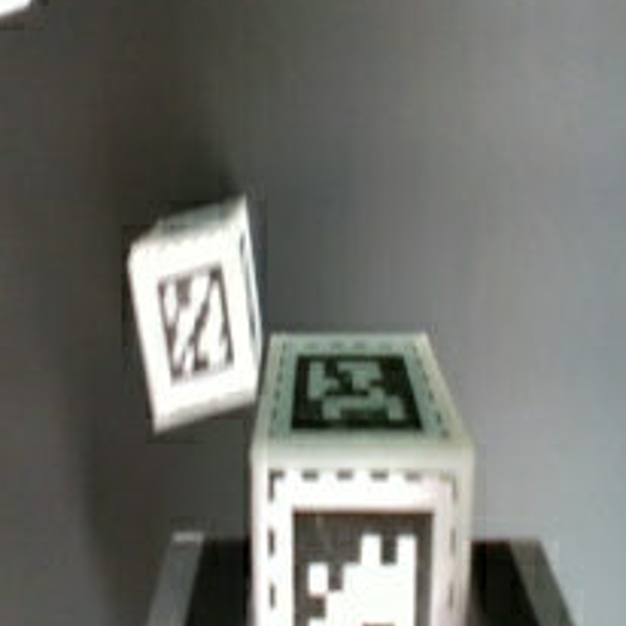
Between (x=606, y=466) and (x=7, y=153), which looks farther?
(x=606, y=466)

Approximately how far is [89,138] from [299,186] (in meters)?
0.071

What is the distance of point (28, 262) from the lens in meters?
0.169

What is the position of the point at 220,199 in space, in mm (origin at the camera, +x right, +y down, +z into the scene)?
(-32, -22, 169)

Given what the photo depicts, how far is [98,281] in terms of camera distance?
0.561ft

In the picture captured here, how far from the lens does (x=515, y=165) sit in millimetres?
171

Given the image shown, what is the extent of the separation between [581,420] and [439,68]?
97mm

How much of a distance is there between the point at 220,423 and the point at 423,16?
0.109 meters

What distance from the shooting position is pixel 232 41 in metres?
0.160

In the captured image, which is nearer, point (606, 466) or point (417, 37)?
point (417, 37)

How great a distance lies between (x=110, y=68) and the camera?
0.526 ft

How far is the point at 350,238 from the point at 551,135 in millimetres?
74

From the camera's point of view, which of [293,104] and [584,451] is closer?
[293,104]

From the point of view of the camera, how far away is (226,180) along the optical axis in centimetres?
16.7

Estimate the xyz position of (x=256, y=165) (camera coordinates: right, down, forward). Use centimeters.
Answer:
(-2.0, -2.9, 16.7)

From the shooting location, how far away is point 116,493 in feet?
0.603

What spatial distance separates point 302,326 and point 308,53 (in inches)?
2.13

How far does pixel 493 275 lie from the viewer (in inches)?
6.95

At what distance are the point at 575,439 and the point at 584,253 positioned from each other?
0.138ft

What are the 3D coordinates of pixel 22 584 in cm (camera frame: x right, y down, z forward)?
(-11.2, 5.9, 18.8)

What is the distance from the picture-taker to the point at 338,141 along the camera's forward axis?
0.167 m
